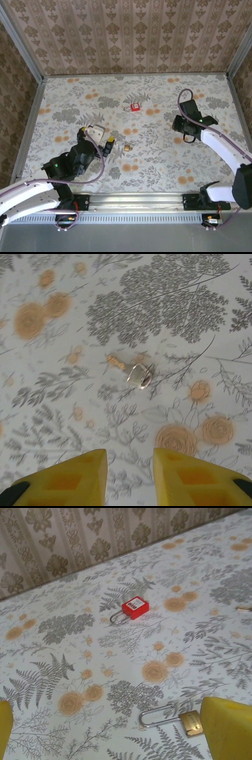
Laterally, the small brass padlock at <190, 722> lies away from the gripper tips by 11.6 cm right.
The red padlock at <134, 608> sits 34.9 cm from the gripper's fingertips.
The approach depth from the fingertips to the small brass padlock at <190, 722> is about 11.9 cm.
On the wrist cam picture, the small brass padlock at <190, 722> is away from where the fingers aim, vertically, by 14.8 cm down.
